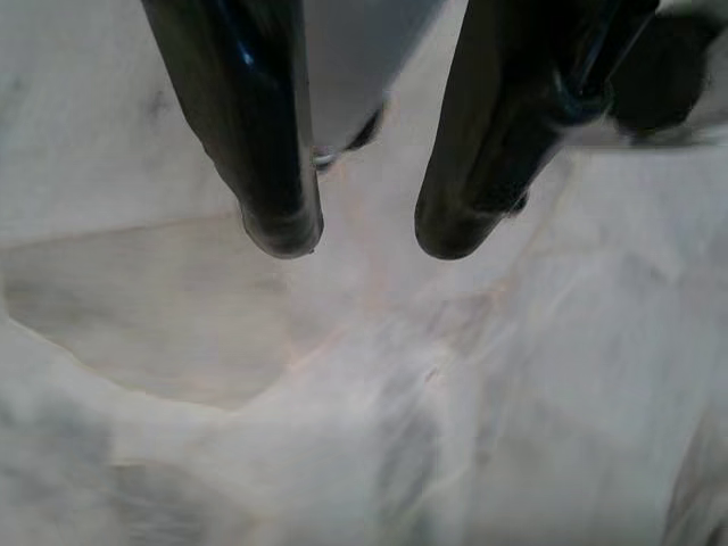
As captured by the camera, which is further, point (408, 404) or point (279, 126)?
point (408, 404)

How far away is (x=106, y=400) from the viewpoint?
60.9cm

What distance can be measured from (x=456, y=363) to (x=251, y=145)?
66.1cm

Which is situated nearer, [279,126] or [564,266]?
[279,126]

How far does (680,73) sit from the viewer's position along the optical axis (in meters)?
0.250

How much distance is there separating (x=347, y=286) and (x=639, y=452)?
64.4 cm

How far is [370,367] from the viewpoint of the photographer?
2.145ft

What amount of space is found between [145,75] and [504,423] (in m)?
0.757

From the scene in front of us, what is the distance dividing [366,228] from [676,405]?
2.199 ft

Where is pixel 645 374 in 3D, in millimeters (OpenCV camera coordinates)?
(506, 191, 824)

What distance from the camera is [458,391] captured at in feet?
2.265

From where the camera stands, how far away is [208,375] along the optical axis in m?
0.620

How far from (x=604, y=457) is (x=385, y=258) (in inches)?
22.26

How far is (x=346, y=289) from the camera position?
65.6 cm

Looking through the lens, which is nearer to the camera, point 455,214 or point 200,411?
point 455,214

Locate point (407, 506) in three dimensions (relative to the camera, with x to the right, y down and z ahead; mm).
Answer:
(66, 353, 681)

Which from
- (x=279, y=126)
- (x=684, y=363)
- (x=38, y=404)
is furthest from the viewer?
(x=684, y=363)

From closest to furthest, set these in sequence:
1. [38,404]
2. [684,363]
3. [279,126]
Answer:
[279,126] < [38,404] < [684,363]

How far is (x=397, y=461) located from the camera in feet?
2.190

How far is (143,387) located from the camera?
0.613 m

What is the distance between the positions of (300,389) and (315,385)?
0.069 feet

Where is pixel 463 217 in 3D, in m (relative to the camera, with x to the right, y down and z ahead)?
(0.017, -0.009, 0.079)

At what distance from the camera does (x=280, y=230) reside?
80 mm
